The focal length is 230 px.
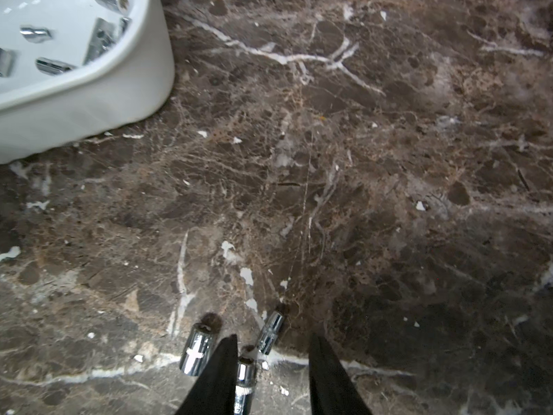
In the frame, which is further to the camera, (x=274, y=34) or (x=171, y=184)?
(x=274, y=34)

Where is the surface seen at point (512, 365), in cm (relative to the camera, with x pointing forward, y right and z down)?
(16.0, 15.9, 9.9)

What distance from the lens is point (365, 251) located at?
0.571 feet

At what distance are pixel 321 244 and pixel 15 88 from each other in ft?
0.94

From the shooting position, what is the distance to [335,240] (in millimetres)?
176

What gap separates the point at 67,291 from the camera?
0.562 feet

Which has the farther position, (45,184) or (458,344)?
(45,184)

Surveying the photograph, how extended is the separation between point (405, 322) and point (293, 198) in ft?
0.37

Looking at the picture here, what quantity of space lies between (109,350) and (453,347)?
24.4 centimetres

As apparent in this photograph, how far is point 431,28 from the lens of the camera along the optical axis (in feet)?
0.68

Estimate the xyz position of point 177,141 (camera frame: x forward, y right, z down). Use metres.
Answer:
(0.191, -0.082, -0.050)

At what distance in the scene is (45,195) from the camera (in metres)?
0.18

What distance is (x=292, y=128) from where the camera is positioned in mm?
192

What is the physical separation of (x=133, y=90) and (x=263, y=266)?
0.14 metres

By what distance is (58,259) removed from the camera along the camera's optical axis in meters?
0.17

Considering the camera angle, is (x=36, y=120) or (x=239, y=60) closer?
(x=36, y=120)

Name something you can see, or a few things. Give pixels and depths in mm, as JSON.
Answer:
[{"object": "wider socket", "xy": [198, 348], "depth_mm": 148}, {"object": "slim socket", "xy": [270, 332], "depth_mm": 156}, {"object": "white storage box", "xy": [85, 104], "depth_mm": 148}, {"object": "marble desktop", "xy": [409, 180], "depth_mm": 183}]

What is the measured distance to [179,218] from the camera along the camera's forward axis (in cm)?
18.0
